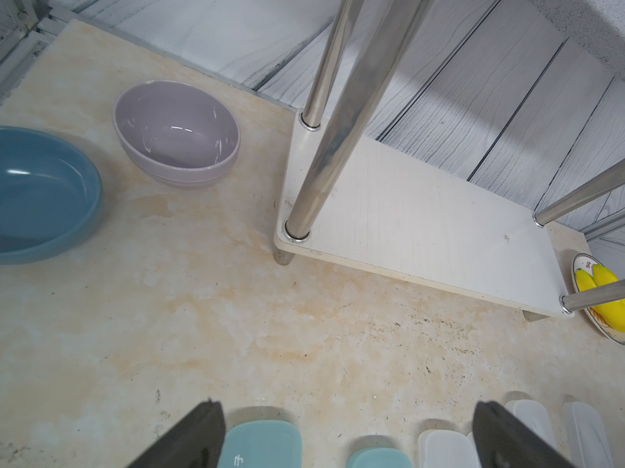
How far must the end effector travel sideways and vertically to aim directly at the smaller lilac bowl near (176, 128), in centimeters? No need to be exact.
Answer:
Left: 19 cm and up: 7 cm
How far must the end effector travel sideways and vertically to aim directly at the blue bowl near (23, 187), in centimeters? No need to be exact.
Answer:
Left: 29 cm and up: 3 cm
What distance along the pointing axis separates the jaws from the smaller lilac bowl near (176, 128), in centimeters? No need to be exact.
Answer:
About 28 cm
